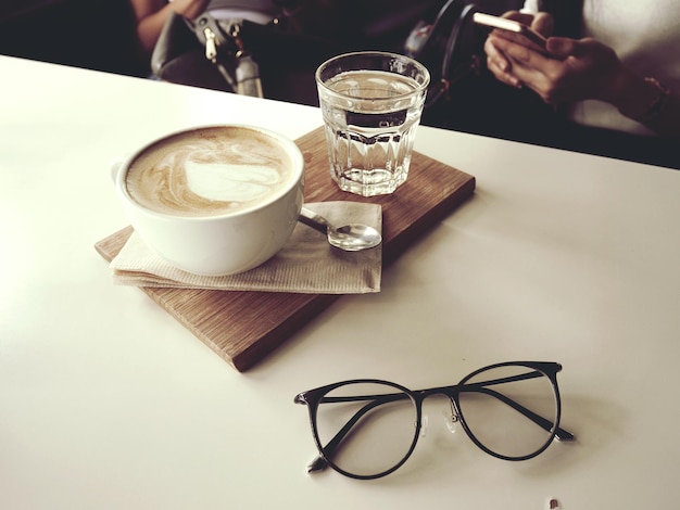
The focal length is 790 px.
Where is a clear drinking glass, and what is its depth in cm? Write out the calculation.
Position in the image: (370, 117)
Endpoints: (367, 195), (374, 52)
Size in the image = sqrt((374 - 367)**2 + (195 - 52)**2) = 143 px
True size ~ 10.0 cm
Depth = focal length * true size / size in the image = 790 * 10.0 / 143 = 55.2 cm
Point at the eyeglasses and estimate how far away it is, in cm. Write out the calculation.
Position in the image: (397, 418)
Endpoints: (312, 431), (559, 403)
Size in the image = sqrt((559 - 312)**2 + (431 - 403)**2) = 249 px
True size ~ 13.0 cm
Depth = focal length * true size / size in the image = 790 * 13.0 / 249 = 41.2 cm
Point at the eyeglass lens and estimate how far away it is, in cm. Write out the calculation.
Position in the image: (366, 428)
Endpoints: (317, 432), (415, 423)
Size in the image = sqrt((415 - 317)**2 + (432 - 423)**2) = 98 px
True size ~ 5.1 cm
Depth = focal length * true size / size in the image = 790 * 5.1 / 98 = 41.1 cm
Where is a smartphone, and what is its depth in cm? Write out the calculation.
Position in the image: (510, 27)
Endpoints: (473, 14), (545, 40)
Size in the image = sqrt((545 - 473)**2 + (40 - 14)**2) = 77 px
True size ~ 7.0 cm
Depth = focal length * true size / size in the image = 790 * 7.0 / 77 = 71.8 cm
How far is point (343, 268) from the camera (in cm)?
47.5
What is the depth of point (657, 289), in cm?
47.7
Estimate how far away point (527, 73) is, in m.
0.81
